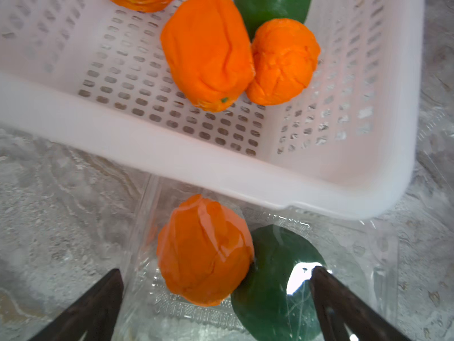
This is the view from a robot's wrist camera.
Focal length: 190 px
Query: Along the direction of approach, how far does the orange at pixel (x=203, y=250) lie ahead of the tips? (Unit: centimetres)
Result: 1.4 centimetres
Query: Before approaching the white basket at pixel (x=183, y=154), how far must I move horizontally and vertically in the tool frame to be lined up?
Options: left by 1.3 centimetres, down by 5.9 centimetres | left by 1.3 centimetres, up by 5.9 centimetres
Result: left by 1.3 centimetres, up by 5.9 centimetres
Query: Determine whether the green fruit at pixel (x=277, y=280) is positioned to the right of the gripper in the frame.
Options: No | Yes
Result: Yes
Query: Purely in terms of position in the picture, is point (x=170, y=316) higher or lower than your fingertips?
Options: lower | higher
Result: lower
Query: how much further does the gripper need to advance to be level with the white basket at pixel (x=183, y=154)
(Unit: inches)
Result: 0.2 inches
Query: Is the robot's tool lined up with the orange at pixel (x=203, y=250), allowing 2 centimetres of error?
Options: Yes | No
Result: Yes
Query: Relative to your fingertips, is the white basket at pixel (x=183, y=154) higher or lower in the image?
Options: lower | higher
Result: higher
